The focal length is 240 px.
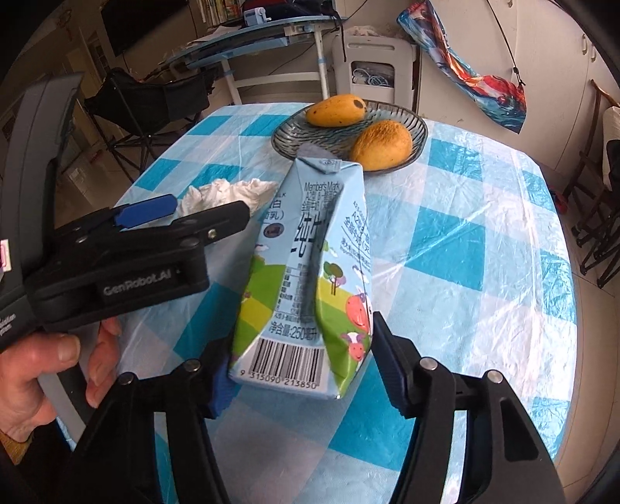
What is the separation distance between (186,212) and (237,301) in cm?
7.5

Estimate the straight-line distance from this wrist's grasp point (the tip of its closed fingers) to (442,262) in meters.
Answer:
0.09

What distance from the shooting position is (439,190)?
0.532 feet

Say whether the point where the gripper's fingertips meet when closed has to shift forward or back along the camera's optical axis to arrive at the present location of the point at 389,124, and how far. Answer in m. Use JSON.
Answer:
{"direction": "forward", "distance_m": 0.035}

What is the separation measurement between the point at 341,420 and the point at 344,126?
9.96 inches

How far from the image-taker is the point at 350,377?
0.08 meters

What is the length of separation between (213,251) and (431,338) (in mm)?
152

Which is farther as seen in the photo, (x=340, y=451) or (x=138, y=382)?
(x=340, y=451)

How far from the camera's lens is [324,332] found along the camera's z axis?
0.08 meters

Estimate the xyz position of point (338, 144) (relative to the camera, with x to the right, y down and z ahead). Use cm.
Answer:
(2.7, -10.9, 20.5)

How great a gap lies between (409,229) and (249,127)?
0.759 ft

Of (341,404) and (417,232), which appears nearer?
(341,404)

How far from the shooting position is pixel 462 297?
117 mm

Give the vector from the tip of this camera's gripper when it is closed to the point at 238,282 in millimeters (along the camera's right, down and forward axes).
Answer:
(-46, -22, 17)

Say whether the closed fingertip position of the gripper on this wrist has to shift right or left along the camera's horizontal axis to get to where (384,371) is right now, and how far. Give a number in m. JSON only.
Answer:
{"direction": "right", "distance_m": 0.028}

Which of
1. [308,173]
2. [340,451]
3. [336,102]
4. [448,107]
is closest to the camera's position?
[340,451]

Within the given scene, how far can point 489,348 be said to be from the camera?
97 millimetres

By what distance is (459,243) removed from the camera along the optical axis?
13.5 cm

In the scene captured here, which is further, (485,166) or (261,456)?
(485,166)

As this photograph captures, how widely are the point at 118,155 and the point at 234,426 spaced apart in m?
1.32

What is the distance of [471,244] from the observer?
133 mm

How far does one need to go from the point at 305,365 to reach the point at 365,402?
4.7cm

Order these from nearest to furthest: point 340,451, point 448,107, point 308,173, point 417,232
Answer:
point 340,451 → point 308,173 → point 417,232 → point 448,107

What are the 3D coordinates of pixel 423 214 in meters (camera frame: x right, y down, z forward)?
(0.080, -0.032, 0.152)

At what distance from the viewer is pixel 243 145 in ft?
0.77

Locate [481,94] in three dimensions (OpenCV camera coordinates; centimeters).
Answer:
(65.0, -62.7, 55.4)

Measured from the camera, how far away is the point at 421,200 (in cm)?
16.0
